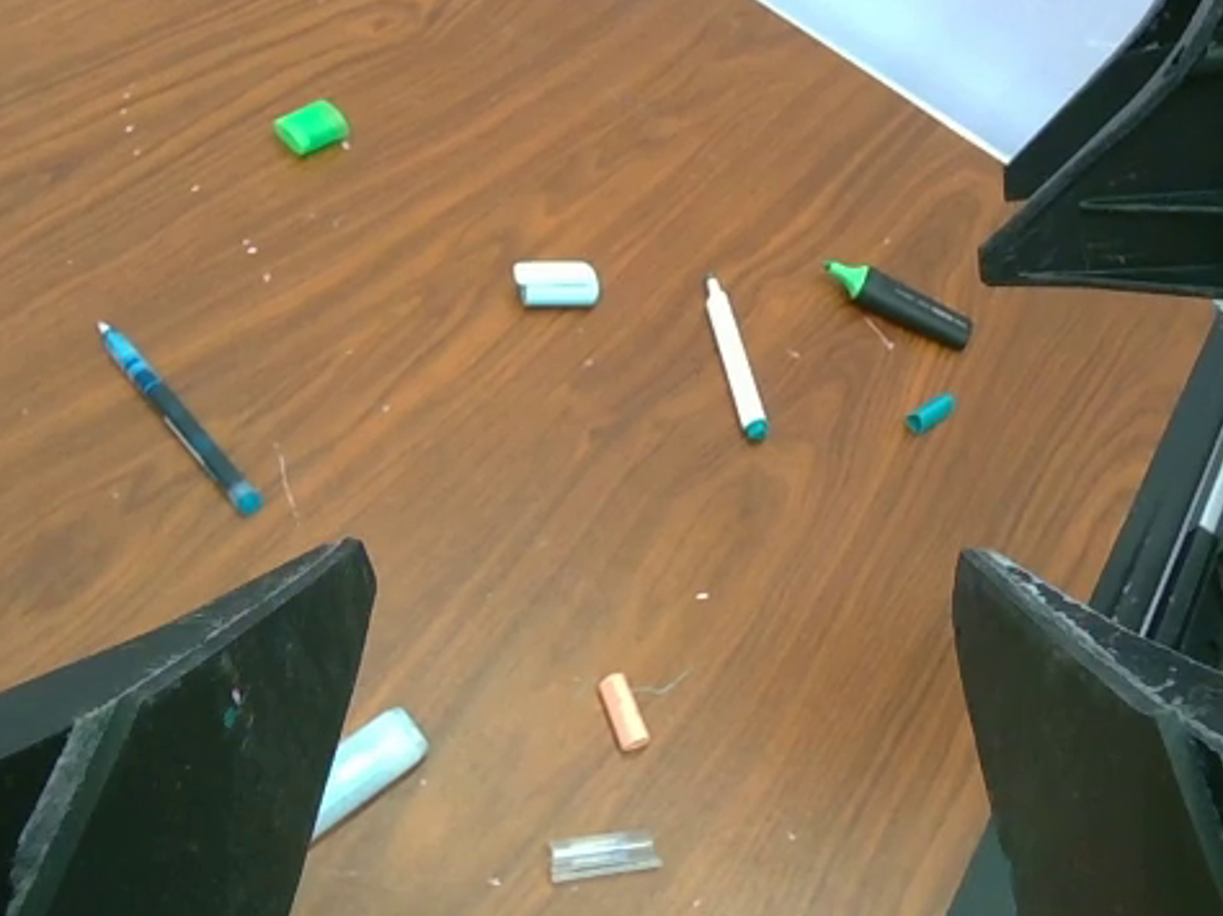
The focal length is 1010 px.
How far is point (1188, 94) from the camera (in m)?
0.26
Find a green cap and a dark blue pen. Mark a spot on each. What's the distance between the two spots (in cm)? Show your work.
Green cap: at (316, 125), depth ≈ 55.5 cm
Dark blue pen: at (246, 499), depth ≈ 42.9 cm
Difference in the image plane ≈ 19.7 cm
Depth difference = 55.5 − 42.9 = 12.6 cm
Distance = √(difference in the image plane² + depth difference²) = √(19.7² + 12.6²) = 23.4 cm
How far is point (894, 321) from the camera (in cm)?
60.8
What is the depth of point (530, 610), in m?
0.44
